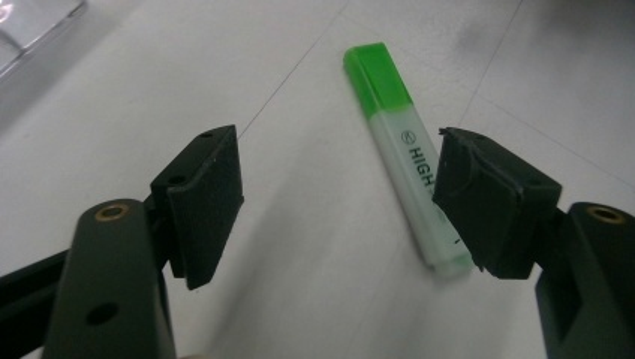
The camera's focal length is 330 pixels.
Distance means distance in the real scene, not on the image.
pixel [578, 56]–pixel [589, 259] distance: 21 centimeters
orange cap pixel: no orange cap in this image
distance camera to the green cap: 16 centimeters
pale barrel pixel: [420, 180]
